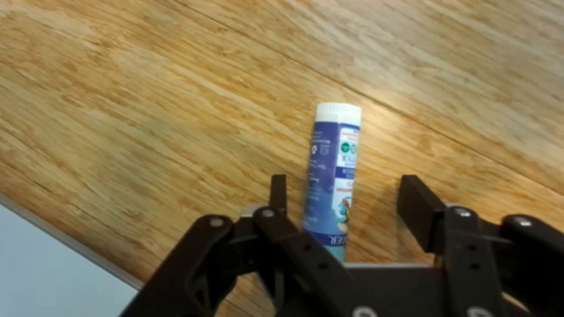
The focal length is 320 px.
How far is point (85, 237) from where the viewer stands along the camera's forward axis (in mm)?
202

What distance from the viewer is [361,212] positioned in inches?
6.95

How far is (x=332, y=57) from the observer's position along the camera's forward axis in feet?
0.59

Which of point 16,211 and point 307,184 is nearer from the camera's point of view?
point 307,184

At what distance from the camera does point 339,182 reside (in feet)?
0.53

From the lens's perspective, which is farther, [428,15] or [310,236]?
[428,15]

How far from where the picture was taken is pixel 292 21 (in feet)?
0.60

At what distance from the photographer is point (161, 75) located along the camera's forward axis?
19.5 centimetres

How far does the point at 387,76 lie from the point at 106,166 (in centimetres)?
17.5

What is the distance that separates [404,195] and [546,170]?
75mm

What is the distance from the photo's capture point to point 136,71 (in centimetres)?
19.8

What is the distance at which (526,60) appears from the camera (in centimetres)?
16.5

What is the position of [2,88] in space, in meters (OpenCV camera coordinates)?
(-0.184, -0.048, 0.212)

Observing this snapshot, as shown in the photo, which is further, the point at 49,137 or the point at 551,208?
the point at 49,137

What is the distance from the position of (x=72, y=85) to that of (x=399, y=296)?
21.9 cm

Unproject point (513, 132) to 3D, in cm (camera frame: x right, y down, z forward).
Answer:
(11.7, -1.5, 16.5)

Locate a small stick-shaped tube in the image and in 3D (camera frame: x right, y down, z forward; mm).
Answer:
(330, 176), at (23, 8, 162)

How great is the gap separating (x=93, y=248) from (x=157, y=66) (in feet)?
0.39
